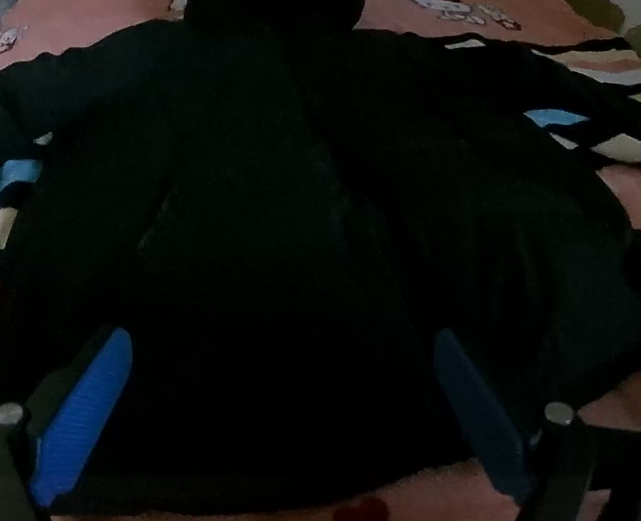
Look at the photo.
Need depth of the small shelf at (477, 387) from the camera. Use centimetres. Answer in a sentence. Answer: I don't see a small shelf.
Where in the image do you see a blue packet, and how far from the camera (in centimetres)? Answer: I don't see a blue packet.
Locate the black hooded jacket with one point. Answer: (289, 189)
